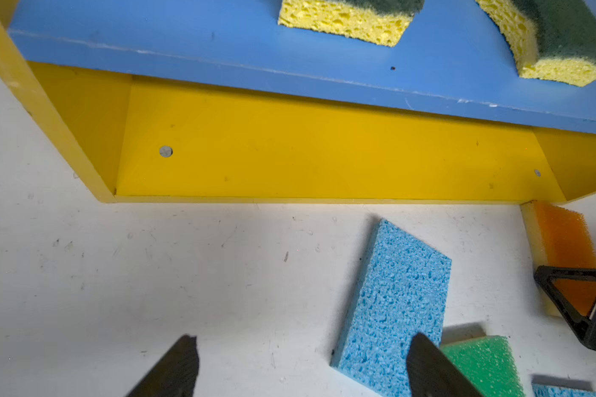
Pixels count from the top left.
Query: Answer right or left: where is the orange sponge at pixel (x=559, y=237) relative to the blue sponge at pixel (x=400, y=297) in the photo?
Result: Right
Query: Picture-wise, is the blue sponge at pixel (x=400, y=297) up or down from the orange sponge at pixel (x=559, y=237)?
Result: Down
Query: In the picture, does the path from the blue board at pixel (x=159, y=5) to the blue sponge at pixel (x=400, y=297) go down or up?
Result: Down
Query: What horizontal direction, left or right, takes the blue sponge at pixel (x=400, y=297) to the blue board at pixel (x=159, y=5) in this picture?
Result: Left
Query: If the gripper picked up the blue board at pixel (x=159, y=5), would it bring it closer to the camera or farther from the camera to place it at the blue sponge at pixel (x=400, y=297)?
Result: Farther
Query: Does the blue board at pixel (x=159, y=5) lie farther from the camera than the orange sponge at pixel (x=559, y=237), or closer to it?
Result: Closer
